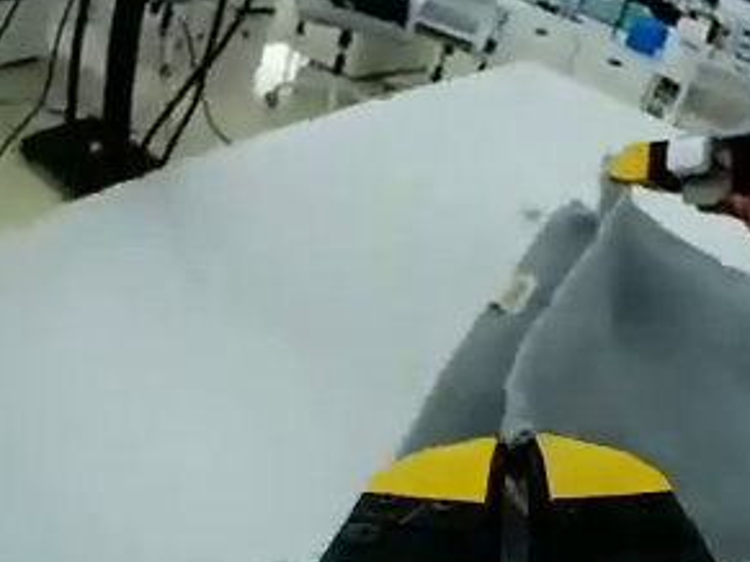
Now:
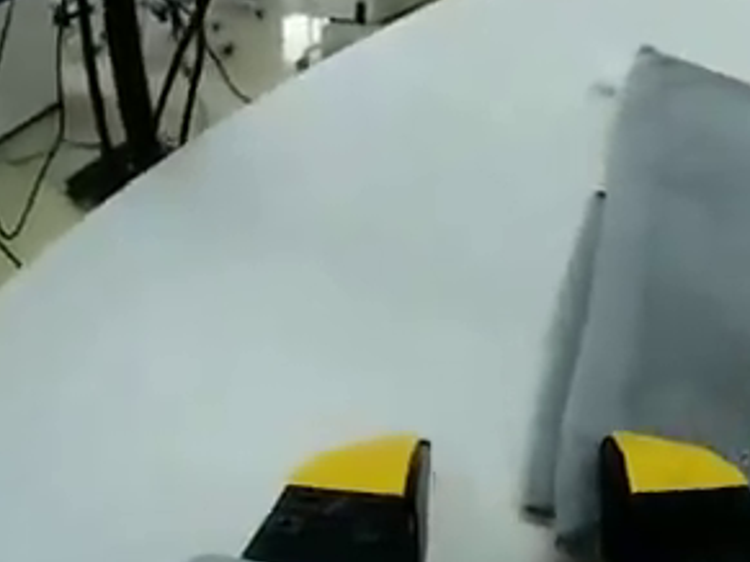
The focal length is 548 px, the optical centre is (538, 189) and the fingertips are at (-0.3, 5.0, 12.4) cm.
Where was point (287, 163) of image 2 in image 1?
[251, 213]
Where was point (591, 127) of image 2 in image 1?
[511, 245]
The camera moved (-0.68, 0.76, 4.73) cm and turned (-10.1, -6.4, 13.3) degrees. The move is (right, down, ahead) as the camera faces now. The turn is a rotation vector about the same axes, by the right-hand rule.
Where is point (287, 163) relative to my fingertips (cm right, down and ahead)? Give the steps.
In image 1: (251, 213)
Lens distortion: too large to triangulate
Estimated depth ~ 23.7 cm
Right of the camera ~ -11.7 cm
Down from the camera ~ -1.2 cm
From the fingertips = (right, down, depth) - fingertips = (-11.7, -1.2, 23.7) - (-0.3, 5.0, 12.4) = (-11.4, -6.2, 11.3) cm
Between the fingers? no
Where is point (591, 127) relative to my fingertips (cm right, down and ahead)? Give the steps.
In image 1: (511, 245)
Lens distortion: small
Corrected for the turn = (511, 245) rotated by (10.1, 6.4, -13.3) degrees = (574, 147)
Disparity in y = 147 - 127 = 20 px
Pixels from centre = 147 - 189 = -42 px
Depth = (focal length * move down - pixels from centre * move ahead) / disparity = (548 * 0.76 - (-42) * 4.73) / 20 = (416.48 - (-198.66)) / 20 = 615.14 / 20 = 30.8 cm
Right of the camera = (x - centre x) * depth / focal length = (591 - 538) * 30.8 / 548 = 3.0 cm
Down from the camera = (y - centre y) * depth / focal length = (127 - 189) * 30.8 / 548 = -3.5 cm
From the fingertips = (right, down, depth) - fingertips = (3.0, -3.5, 30.8) - (-0.3, 5.0, 12.4) = (3.3, -8.5, 18.4) cm
Between the fingers? no
